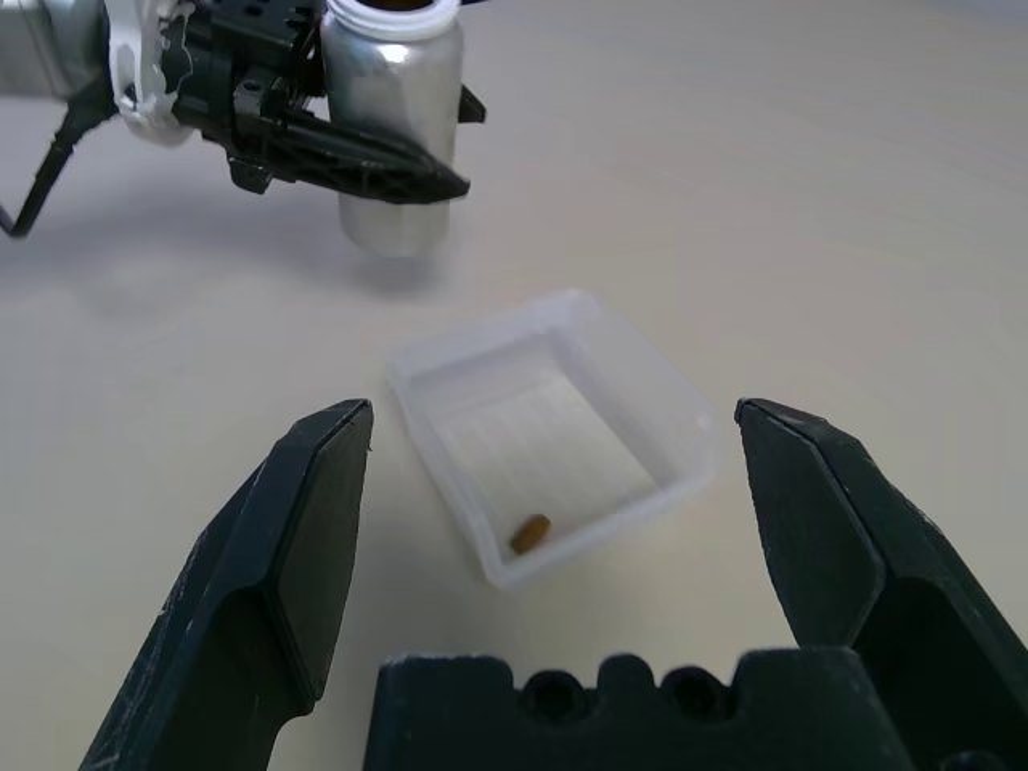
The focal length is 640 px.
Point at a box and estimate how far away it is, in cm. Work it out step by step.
Pixel: (554, 436)
Edge pixels: (433, 480), (669, 363)
Apparent size = sqrt((669 - 433)^2 + (480 - 363)^2) = 263 px
Physical size ≈ 12.4 cm
Depth = focal length * physical size / apparent size = 640 * 12.4 / 263 = 30.2 cm
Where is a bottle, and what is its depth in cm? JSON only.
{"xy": [395, 87], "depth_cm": 23.4}
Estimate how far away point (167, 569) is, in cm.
23.8
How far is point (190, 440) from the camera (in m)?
0.282
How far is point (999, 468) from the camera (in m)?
0.274
